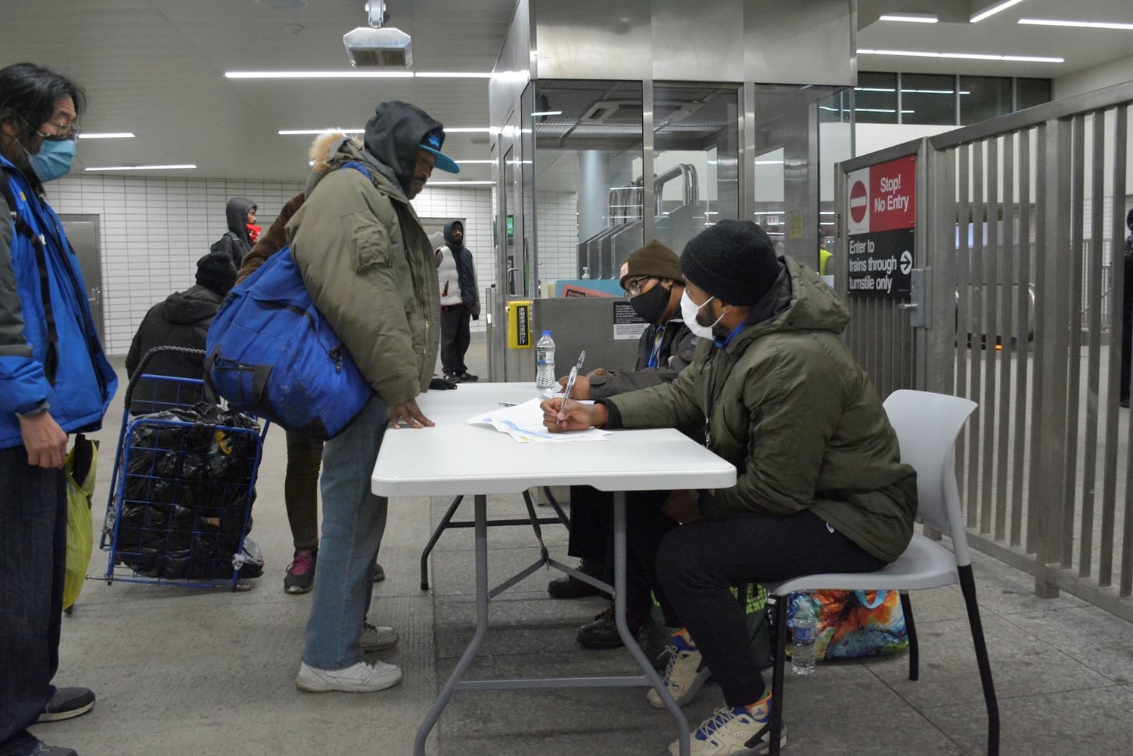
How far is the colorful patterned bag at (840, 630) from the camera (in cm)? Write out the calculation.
Endpoints: (788, 626), (905, 626)
Physical size ≈ 33.3 cm
Apparent size = 905 - 788 = 117 px
Focal length ≈ 910 px
Distance from the camera = focal length × physical size / apparent size = 910 × 33.3 / 117 = 259.0 cm
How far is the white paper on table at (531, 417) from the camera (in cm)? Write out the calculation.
Endpoints: (469, 420), (607, 435)
Physical size ≈ 35.6 cm
Apparent size = √((607 - 469)² + (435 - 420)²) = 139 px
Distance from the camera = focal length × physical size / apparent size = 910 × 35.6 / 139 = 233.1 cm
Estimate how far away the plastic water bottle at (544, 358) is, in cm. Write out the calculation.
Endpoints: (545, 330), (546, 391)
Physical size ≈ 26.8 cm
Apparent size = √((546 - 545)² + (391 - 330)²) = 61 px
Distance from the camera = focal length × physical size / apparent size = 910 × 26.8 / 61 = 399.8 cm
